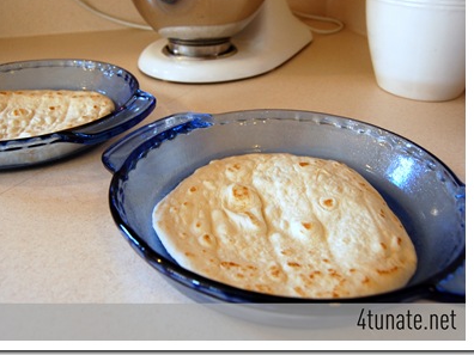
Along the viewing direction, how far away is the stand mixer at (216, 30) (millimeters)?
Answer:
The stand mixer at (216, 30) appears at a camera distance of 906 mm.
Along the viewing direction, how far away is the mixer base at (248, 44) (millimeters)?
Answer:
In this image, the depth of the mixer base at (248, 44) is roughly 976 mm.
